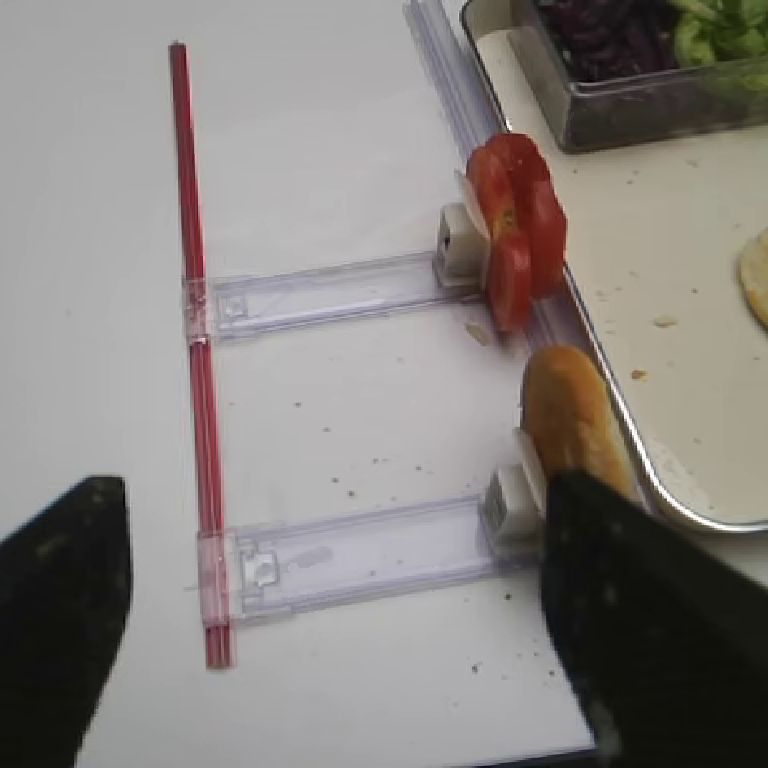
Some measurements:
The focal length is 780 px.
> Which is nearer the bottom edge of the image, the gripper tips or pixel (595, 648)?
Pixel (595, 648).
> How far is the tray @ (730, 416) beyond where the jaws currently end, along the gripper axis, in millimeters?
217 millimeters.
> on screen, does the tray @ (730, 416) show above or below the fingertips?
Above.
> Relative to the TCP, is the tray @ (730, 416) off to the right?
Yes.
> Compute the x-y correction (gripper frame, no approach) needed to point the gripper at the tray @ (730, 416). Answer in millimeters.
Right 182 millimeters / down 90 millimeters.
